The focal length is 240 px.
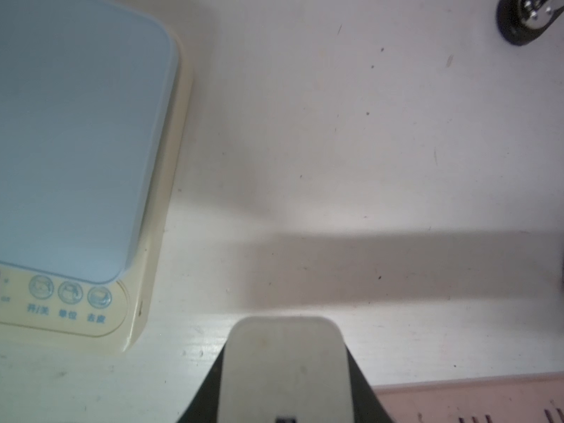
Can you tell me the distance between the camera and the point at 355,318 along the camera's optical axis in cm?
17.4

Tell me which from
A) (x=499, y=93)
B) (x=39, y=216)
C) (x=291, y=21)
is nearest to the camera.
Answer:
(x=39, y=216)

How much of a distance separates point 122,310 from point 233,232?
7.5 centimetres

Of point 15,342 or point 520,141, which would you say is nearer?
point 15,342

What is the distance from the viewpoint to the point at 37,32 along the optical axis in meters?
0.11

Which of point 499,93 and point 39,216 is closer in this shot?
point 39,216

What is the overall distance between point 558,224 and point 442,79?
0.15 meters

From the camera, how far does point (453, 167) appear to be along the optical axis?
17.2 centimetres

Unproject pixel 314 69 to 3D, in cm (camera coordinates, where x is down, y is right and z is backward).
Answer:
(-8.8, 2.2, -15.5)

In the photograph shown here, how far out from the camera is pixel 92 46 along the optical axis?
0.11m

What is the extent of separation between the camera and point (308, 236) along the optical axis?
165 mm

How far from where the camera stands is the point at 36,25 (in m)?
0.11

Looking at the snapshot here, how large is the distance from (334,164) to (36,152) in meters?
0.16

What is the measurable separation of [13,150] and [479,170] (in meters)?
0.28

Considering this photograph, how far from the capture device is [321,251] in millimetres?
167

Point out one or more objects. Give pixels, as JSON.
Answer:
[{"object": "white charger adapter", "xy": [282, 351]}]

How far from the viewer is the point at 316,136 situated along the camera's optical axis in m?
0.16

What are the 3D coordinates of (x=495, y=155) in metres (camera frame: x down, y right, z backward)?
(-0.039, 0.161, -0.176)
